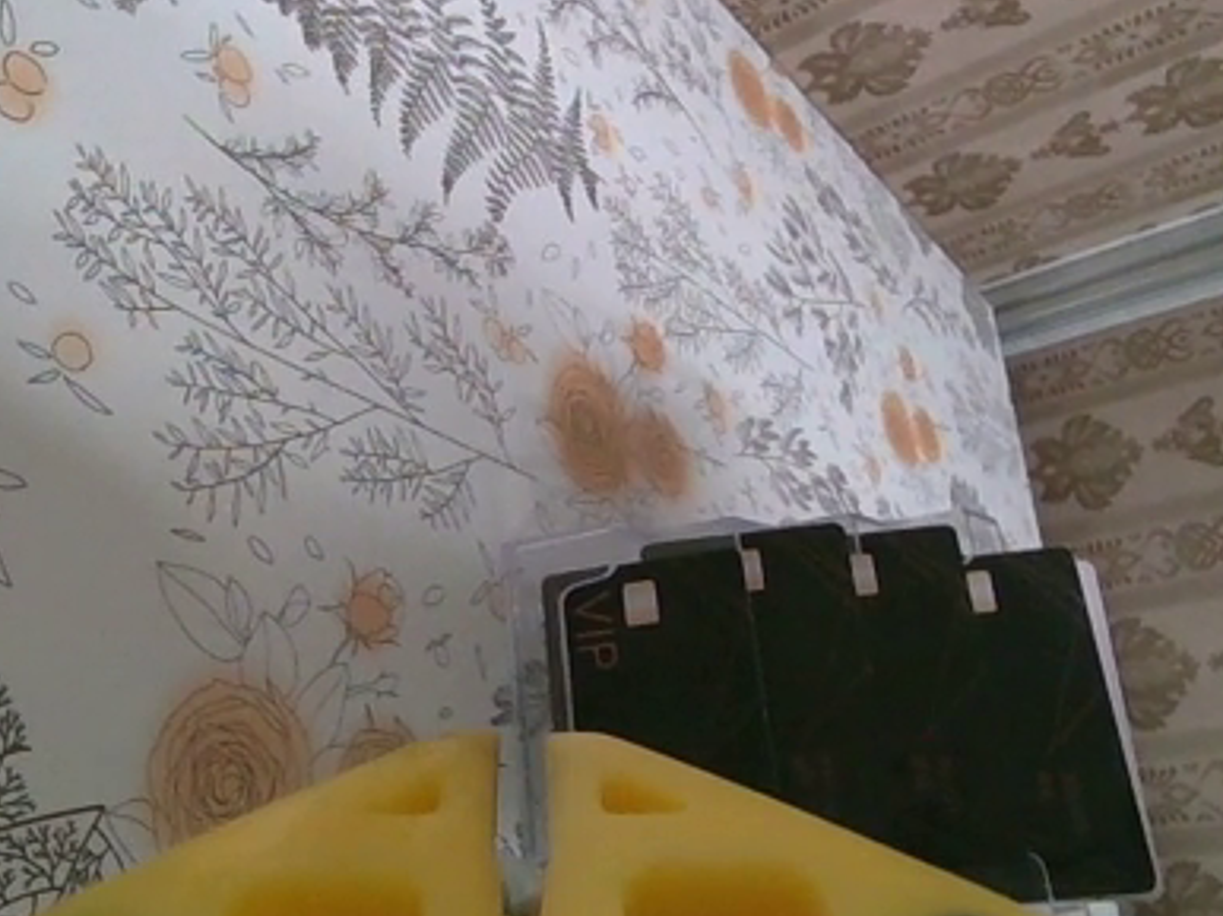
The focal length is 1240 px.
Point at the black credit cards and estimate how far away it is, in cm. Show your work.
Location: (850, 686)
Edge pixels: (552, 713), (1123, 713)
Size in the image = 1123 - 552 = 571 px
Real size ≈ 14.8 cm
Distance = focal length * real size / size in the image = 1240 * 14.8 / 571 = 32.1 cm
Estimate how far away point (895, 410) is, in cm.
61.2
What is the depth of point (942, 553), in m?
0.326
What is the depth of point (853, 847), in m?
0.072
